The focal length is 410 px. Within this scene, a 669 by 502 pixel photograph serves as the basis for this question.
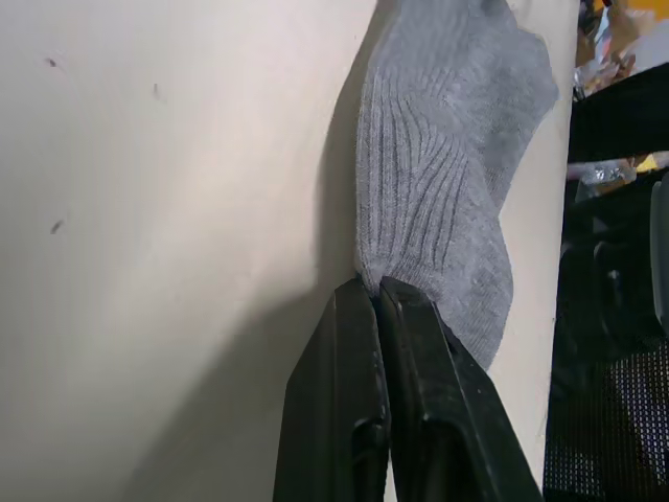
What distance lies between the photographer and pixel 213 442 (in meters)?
0.079

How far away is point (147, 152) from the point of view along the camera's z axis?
0.270 feet

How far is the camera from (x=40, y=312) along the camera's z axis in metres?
0.067

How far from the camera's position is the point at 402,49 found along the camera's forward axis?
0.127 metres

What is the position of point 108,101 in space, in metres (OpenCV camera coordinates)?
(-0.044, -0.029, 0.079)

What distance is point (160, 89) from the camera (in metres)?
0.086

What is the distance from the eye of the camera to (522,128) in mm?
171

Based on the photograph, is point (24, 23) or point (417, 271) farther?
point (417, 271)

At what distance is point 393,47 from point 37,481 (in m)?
0.132

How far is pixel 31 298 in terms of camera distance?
0.218 feet

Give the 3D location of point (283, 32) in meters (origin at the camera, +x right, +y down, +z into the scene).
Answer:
(-0.014, -0.058, 0.110)

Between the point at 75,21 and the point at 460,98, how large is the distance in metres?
0.116

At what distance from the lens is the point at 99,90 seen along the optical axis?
0.079 m

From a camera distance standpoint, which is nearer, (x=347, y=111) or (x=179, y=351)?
(x=179, y=351)

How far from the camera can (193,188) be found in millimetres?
87

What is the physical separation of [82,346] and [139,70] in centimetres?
5.5

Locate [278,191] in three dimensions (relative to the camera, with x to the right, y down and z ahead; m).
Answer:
(-0.014, -0.014, 0.098)

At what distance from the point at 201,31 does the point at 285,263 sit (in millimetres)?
57

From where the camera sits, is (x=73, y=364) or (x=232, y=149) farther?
(x=232, y=149)

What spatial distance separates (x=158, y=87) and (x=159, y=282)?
0.041 metres

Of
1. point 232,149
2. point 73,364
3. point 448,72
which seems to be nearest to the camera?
point 73,364

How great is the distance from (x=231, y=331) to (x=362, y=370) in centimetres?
3.5

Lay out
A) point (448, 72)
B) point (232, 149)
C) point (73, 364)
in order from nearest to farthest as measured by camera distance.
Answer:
point (73, 364) → point (232, 149) → point (448, 72)
